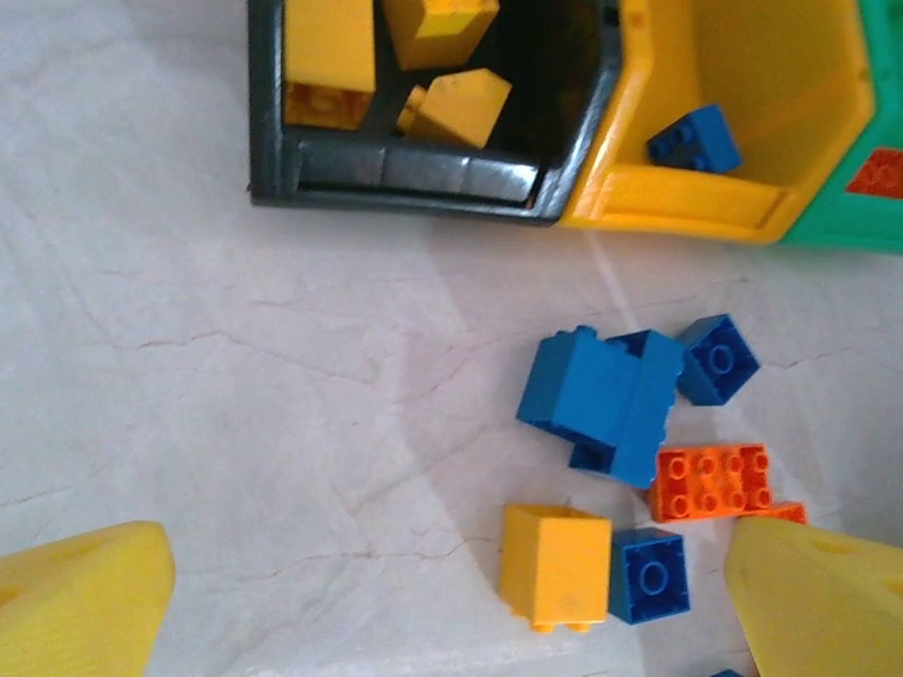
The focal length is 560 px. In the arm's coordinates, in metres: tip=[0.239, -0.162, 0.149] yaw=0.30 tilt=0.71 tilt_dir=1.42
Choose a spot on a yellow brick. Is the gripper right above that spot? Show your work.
Yellow brick: at (556, 563)
Going straight down, the gripper lands at: (324, 487)
Offset right in the picture: about 0.082 m
Offset up in the picture: about -0.027 m
Picture right, in the arm's axes = (cos(yaw), sin(yaw)) = (cos(0.30), sin(0.30)) = (0.955, 0.296)
Picture up, in the arm's axes = (-sin(yaw), cos(yaw)) = (-0.296, 0.955)
Move = offset right * picture right + offset up * picture up = 0.082 * (0.955, 0.296) + (-0.027) * (-0.296, 0.955) = (0.086, -0.002) m
New position = tip + move = (0.239, -0.162) + (0.086, -0.002) = (0.325, -0.164) m
Distance to move = sqrt(0.086^2 + (-0.002)^2) = 0.086 m
Lined up (within 0.02 m)? 0.086 >= 0.02, so no
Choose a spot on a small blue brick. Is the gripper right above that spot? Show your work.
Small blue brick: at (651, 576)
Going straight down, the gripper lands at: (324, 487)
Offset right in the picture: about 0.135 m
Offset up in the picture: about -0.040 m
Picture right, in the arm's axes = (cos(yaw), sin(yaw)) = (cos(0.30), sin(0.30)) = (0.955, 0.296)
Picture up, in the arm's axes = (-sin(yaw), cos(yaw)) = (-0.296, 0.955)
Move = offset right * picture right + offset up * picture up = 0.135 * (0.955, 0.296) + (-0.040) * (-0.296, 0.955) = (0.141, 0.002) m
New position = tip + move = (0.239, -0.162) + (0.141, 0.002) = (0.380, -0.160) m
Distance to move = sqrt(0.141^2 + 0.002^2) = 0.141 m
Lined up (within 0.02 m)? 0.141 >= 0.02, so no
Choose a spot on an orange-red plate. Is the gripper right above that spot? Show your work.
Orange-red plate: at (708, 481)
Going straight down, the gripper lands at: (324, 487)
Offset right in the picture: about 0.168 m
Offset up in the picture: about -0.002 m
Picture right, in the arm's axes = (cos(yaw), sin(yaw)) = (cos(0.30), sin(0.30)) = (0.955, 0.296)
Picture up, in the arm's axes = (-sin(yaw), cos(yaw)) = (-0.296, 0.955)
Move = offset right * picture right + offset up * picture up = 0.168 * (0.955, 0.296) + (-0.002) * (-0.296, 0.955) = (0.161, 0.048) m
New position = tip + move = (0.239, -0.162) + (0.161, 0.048) = (0.400, -0.114) m
Distance to move = sqrt(0.161^2 + 0.048^2) = 0.168 m
Lined up (within 0.02 m)? 0.168 >= 0.02, so no
